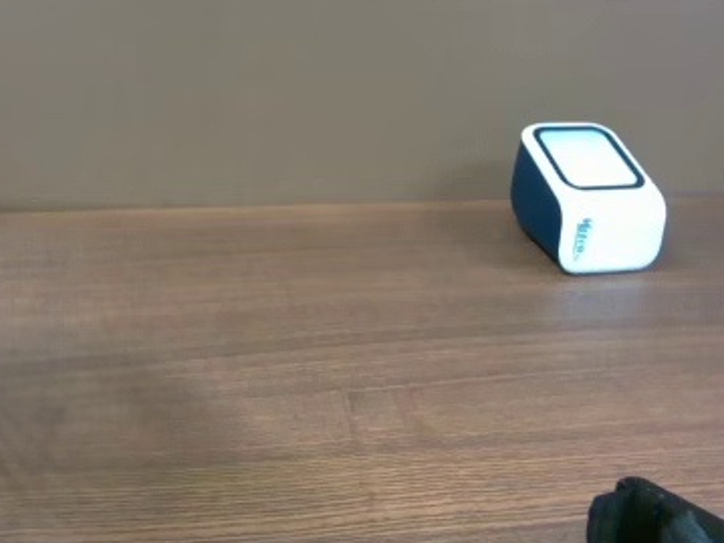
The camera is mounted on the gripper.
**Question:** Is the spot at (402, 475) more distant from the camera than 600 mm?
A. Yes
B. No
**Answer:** B. No

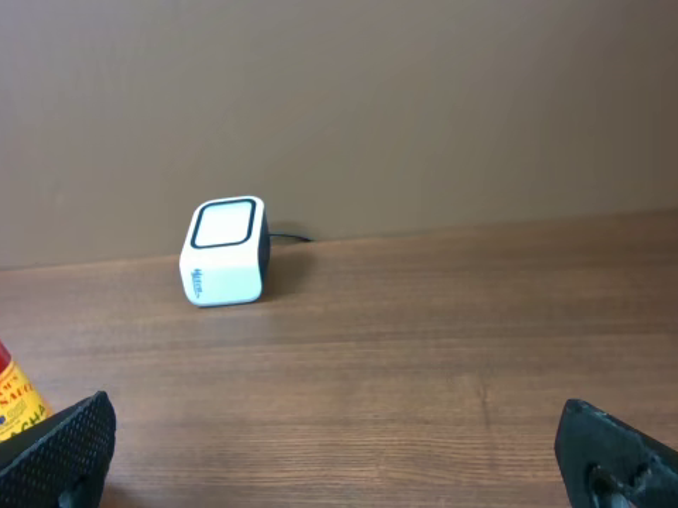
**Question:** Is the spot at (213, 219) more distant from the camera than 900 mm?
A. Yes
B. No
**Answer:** B. No

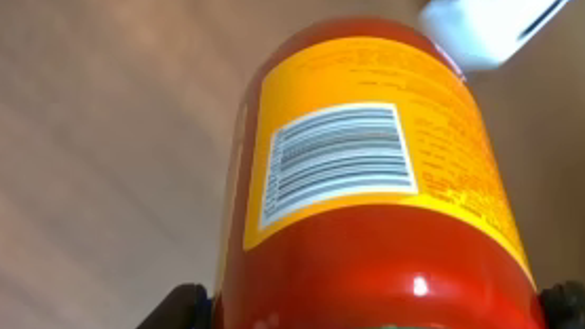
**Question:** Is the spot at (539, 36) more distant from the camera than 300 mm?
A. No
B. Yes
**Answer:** B. Yes

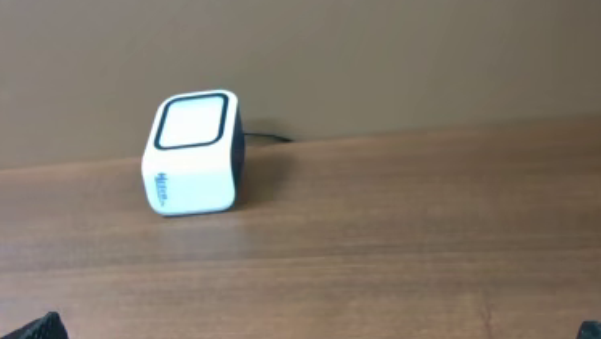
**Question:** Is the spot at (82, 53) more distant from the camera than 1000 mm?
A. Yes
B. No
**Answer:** B. No

